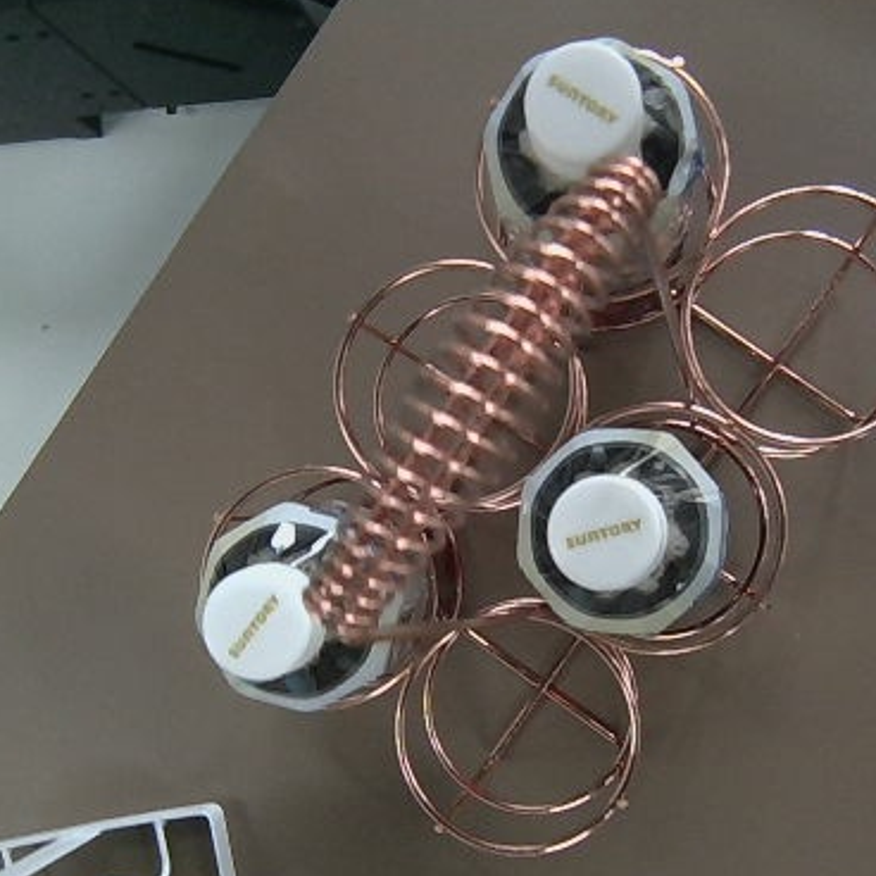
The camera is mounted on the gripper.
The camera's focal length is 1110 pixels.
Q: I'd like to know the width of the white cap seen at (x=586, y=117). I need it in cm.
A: Probably around 3.6 centimeters.
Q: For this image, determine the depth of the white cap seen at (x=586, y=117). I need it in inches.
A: The camera is 13.4 inches from the white cap seen at (x=586, y=117).
